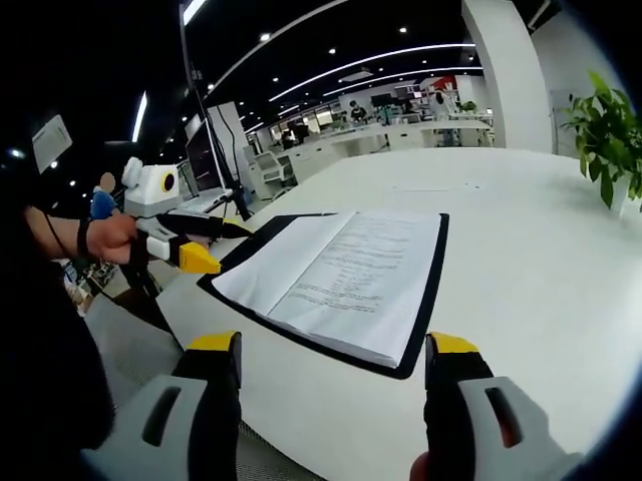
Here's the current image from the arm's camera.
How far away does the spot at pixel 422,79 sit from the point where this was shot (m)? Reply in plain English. The distance from the camera to the spot at pixel 422,79 is 4.852 m.
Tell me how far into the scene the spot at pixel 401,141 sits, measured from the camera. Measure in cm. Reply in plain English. From where the picture was taken, the spot at pixel 401,141 is about 206.7 cm away.
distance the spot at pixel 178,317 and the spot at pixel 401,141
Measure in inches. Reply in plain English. distance from the spot at pixel 178,317 to the spot at pixel 401,141 is roughly 96.0 in
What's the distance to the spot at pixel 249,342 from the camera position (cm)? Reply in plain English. The spot at pixel 249,342 has a depth from the camera of 25.0 cm.
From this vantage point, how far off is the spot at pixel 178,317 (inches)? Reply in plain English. In this image, the depth of the spot at pixel 178,317 is roughly 13.5 in.
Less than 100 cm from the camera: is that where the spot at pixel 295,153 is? No
